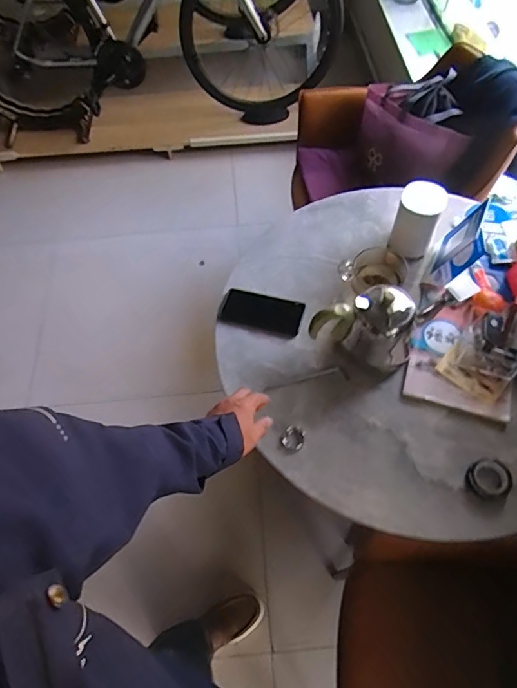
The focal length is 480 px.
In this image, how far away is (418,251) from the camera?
98.7 cm

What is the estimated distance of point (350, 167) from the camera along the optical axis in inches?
57.05

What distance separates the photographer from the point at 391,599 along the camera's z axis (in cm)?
99.4

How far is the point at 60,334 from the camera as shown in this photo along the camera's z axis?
2.12 m

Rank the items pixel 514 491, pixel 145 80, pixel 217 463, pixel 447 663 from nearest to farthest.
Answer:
pixel 217 463 → pixel 514 491 → pixel 447 663 → pixel 145 80

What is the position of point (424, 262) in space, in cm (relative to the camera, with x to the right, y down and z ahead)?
(35.3, -17.3, 101.9)

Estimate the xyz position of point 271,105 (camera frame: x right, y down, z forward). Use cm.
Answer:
(5.5, -105.2, 210.8)

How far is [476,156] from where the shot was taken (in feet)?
3.87

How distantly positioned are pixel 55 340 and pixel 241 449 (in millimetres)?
1711

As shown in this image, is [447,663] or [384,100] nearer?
[447,663]

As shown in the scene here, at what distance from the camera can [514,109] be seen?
1.10m

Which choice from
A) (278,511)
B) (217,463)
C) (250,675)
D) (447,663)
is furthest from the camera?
(278,511)

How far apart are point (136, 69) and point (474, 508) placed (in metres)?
2.04

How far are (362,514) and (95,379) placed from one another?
1.62m

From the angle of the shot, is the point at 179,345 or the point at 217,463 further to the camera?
the point at 179,345

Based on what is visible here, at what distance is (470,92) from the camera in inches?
49.01

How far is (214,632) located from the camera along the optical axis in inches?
48.21

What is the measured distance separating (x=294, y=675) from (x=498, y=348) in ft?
3.26

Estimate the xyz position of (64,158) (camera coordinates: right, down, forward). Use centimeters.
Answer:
(-89.6, -86.2, 221.8)

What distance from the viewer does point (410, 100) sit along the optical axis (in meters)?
1.23

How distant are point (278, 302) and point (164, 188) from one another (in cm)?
143.6

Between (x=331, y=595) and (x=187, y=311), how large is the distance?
1234 millimetres

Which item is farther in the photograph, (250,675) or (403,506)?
(250,675)
